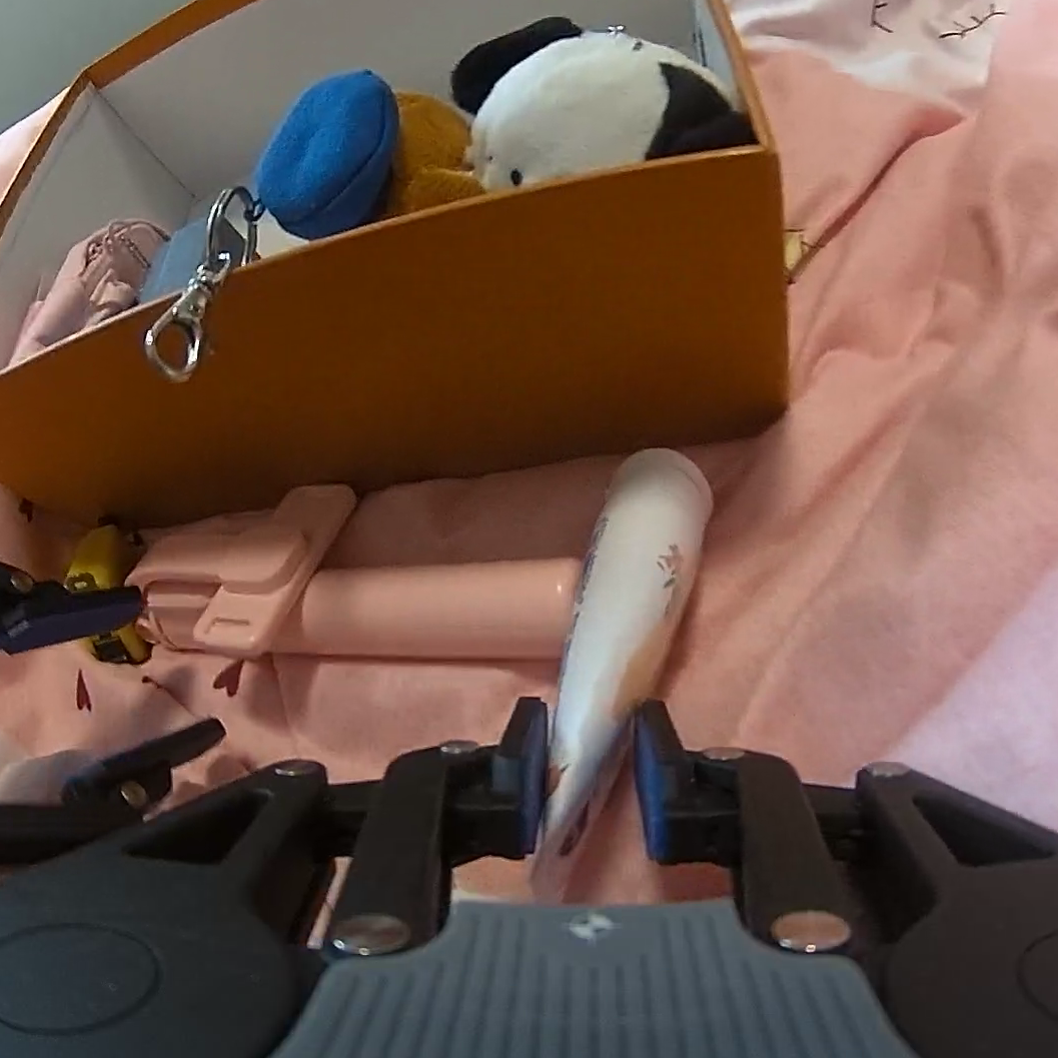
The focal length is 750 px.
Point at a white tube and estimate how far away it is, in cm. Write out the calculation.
Pixel: (632, 612)
Edges: (561, 660), (654, 687)
Size in pixels = sqrt((654 - 561)**2 + (687 - 660)**2) = 97 px
Real size ~ 2.0 cm
Distance from the camera = focal length * real size / size in pixels = 750 * 2.0 / 97 = 15.5 cm
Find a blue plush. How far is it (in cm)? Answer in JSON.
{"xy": [326, 156], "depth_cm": 15.7}
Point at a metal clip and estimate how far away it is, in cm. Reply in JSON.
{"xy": [191, 316], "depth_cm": 13.9}
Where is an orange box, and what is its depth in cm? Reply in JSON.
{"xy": [506, 366], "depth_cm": 19.4}
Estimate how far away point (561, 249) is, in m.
0.154
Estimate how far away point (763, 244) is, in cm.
15.2
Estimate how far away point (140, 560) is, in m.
0.244
